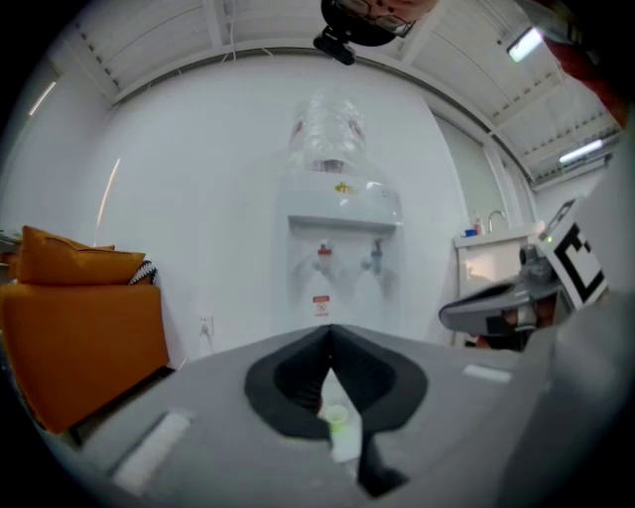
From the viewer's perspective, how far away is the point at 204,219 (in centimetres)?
60.6

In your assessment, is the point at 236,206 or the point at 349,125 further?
the point at 236,206

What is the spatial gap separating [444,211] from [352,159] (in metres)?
0.810

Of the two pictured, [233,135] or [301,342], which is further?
[233,135]

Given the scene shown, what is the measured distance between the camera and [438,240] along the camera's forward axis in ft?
2.558

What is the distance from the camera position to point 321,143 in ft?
1.353

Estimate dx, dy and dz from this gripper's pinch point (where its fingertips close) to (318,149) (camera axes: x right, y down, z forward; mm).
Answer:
(-18, -370, 300)

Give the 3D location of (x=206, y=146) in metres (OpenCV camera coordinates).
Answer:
(-0.706, -0.647, 0.669)

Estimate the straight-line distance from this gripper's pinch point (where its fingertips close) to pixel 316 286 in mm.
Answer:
202

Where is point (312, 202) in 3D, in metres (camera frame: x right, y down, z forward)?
(-0.021, -0.101, 0.302)

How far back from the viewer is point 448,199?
33.72 inches

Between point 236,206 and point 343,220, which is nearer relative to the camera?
point 343,220

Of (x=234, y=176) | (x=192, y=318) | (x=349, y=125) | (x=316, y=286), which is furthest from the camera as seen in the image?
(x=234, y=176)

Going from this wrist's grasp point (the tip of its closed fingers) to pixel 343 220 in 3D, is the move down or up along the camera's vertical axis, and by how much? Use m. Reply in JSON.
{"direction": "up", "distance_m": 0.120}

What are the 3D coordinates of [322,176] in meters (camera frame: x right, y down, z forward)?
(0.002, -0.172, 0.319)

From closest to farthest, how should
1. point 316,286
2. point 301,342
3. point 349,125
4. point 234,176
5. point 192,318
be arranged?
point 301,342
point 316,286
point 349,125
point 192,318
point 234,176

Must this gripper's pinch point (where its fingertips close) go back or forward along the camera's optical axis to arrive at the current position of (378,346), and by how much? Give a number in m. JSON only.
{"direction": "back", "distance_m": 0.039}

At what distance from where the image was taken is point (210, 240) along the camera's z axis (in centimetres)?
59.8

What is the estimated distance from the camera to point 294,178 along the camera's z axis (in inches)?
12.15

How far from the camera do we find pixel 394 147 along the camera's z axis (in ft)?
2.762

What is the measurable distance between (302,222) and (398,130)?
1220 mm

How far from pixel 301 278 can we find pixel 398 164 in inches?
37.84

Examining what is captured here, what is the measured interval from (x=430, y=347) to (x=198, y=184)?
1003mm

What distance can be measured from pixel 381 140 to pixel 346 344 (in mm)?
1168

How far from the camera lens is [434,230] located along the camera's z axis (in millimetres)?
784

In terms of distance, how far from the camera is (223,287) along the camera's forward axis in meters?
0.579

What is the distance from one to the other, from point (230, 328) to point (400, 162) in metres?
1.323
